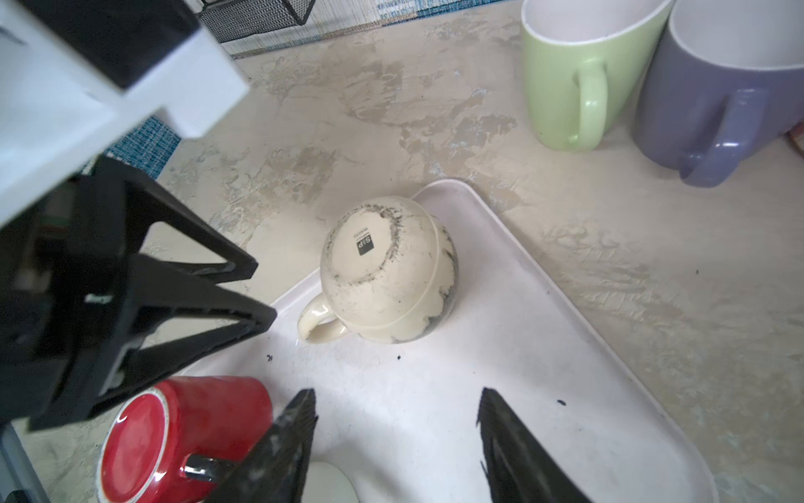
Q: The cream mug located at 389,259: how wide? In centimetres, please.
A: 9.2 centimetres
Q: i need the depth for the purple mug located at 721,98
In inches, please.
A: 6.1 inches
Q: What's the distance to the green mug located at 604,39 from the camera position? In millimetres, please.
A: 159 millimetres
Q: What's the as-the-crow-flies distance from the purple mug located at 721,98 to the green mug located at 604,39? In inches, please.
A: 2.8 inches
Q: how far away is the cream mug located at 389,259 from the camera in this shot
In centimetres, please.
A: 17.0 centimetres
